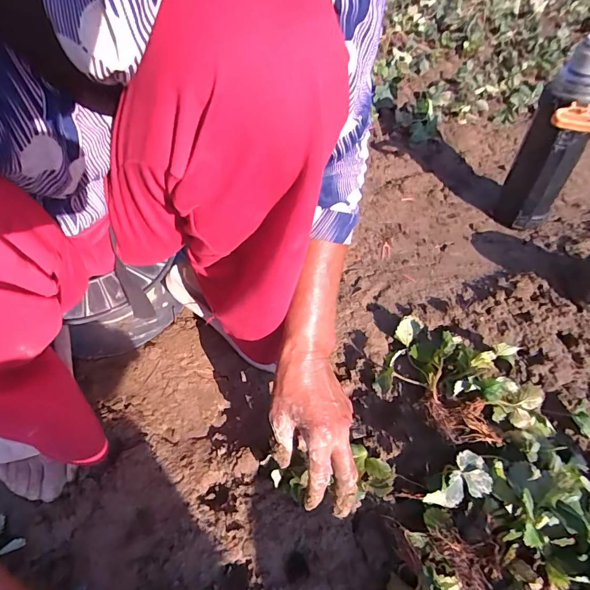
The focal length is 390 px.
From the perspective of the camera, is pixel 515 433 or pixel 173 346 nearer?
pixel 515 433

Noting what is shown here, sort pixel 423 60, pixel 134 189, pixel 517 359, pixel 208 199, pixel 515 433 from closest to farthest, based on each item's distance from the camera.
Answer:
1. pixel 208 199
2. pixel 134 189
3. pixel 515 433
4. pixel 517 359
5. pixel 423 60

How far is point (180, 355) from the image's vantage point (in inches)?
21.50

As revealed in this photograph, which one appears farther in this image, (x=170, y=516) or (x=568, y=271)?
(x=568, y=271)

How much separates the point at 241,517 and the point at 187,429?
0.131 m

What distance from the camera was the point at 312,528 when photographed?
40.2 cm

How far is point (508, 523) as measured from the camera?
1.242ft

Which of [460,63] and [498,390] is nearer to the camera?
[498,390]

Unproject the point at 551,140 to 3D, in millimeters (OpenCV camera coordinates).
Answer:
(384, -229, 628)

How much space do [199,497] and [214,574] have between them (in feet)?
0.261

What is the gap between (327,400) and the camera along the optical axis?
1.194 feet

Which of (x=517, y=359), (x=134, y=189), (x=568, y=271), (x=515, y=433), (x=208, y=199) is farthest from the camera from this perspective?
(x=568, y=271)

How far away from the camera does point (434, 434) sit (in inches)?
18.25

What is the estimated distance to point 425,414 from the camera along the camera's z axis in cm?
48.4

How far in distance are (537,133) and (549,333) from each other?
308 mm

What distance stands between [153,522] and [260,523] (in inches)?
4.56

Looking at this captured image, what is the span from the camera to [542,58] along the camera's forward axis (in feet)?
3.558

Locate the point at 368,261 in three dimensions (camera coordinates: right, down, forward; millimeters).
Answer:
(124, -55, 687)

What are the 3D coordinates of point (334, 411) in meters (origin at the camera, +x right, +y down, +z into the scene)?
(0.036, 0.110, 0.360)

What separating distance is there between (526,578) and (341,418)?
226mm

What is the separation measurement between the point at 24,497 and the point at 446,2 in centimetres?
157.9

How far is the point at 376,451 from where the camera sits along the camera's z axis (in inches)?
17.81

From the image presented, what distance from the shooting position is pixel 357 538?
40.0 cm
